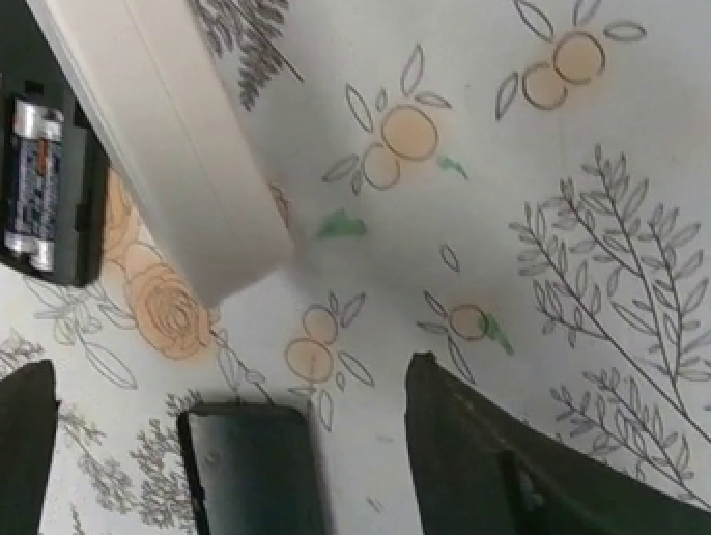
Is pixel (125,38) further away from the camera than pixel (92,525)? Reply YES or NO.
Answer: NO
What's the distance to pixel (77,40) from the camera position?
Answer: 0.112m
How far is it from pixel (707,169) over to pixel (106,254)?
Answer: 0.148m
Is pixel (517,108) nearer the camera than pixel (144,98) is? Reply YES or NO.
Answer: NO
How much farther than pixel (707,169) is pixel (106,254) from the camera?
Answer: 0.064m
